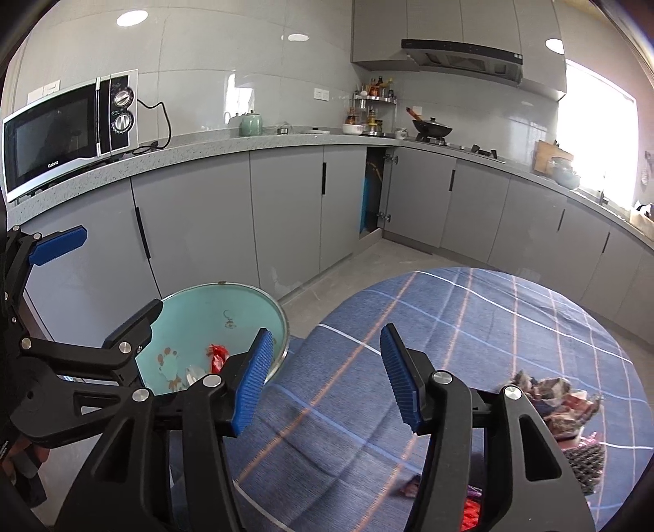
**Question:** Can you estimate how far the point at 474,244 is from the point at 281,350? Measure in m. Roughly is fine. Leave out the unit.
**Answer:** 1.7

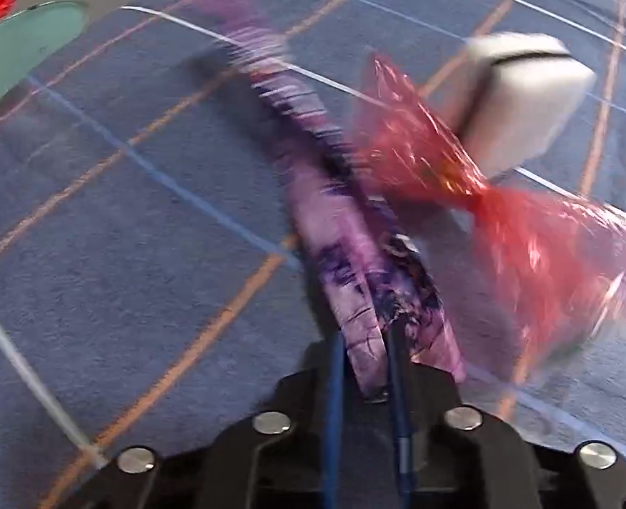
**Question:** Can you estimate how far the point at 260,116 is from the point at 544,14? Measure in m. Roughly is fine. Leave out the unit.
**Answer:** 0.2

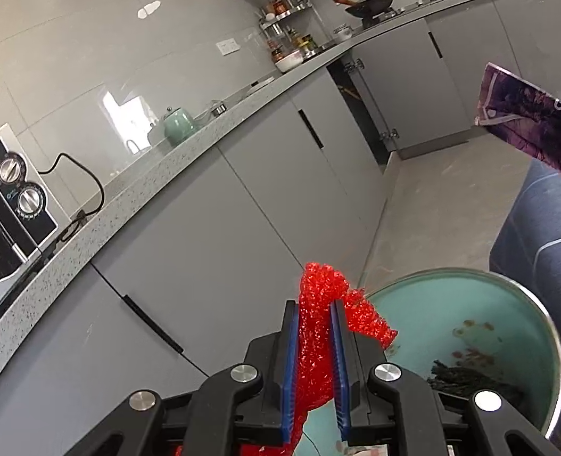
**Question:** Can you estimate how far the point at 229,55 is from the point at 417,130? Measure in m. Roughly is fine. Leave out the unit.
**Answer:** 1.1

